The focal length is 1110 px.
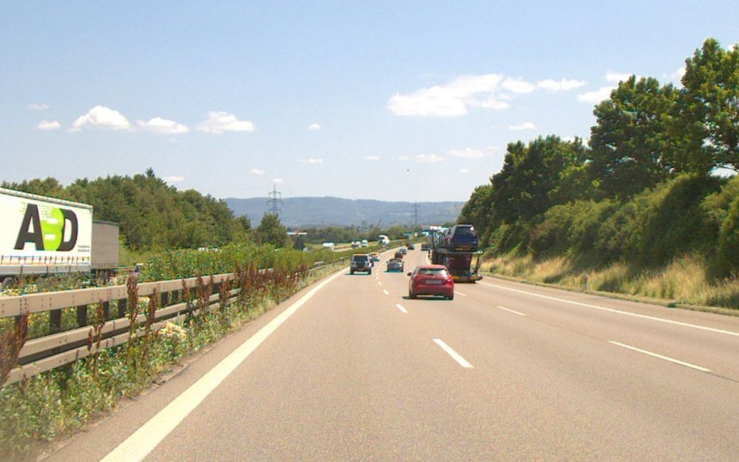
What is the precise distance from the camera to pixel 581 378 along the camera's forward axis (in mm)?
15502

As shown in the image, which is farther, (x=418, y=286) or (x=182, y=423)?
(x=418, y=286)

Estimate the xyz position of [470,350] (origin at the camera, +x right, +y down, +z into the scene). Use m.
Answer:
(1.80, 2.05, 19.82)

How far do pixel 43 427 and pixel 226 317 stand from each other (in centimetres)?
1469

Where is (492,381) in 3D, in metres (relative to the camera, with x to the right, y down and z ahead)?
(1.65, 1.93, 14.93)

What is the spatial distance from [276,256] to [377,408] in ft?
118

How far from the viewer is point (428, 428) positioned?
1053 cm

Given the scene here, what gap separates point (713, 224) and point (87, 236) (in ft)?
109

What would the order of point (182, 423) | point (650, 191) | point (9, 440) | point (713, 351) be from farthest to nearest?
point (650, 191), point (713, 351), point (182, 423), point (9, 440)

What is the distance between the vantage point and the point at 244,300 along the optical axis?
2841 centimetres

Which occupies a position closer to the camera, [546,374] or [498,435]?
[498,435]

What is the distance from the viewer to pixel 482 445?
31.5ft

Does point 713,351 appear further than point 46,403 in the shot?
Yes

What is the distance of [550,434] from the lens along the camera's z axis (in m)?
10.2

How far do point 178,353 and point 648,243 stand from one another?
5521cm

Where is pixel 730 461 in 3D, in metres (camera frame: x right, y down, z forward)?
(2.95, 1.80, 9.06)

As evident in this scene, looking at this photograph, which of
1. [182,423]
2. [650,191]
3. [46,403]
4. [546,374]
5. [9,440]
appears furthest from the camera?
[650,191]

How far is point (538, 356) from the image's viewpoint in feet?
62.6

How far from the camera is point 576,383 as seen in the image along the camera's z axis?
14.9 m

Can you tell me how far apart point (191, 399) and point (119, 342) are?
210 centimetres

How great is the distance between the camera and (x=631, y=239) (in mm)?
73642

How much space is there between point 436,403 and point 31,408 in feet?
15.7

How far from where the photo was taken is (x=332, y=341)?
21910mm
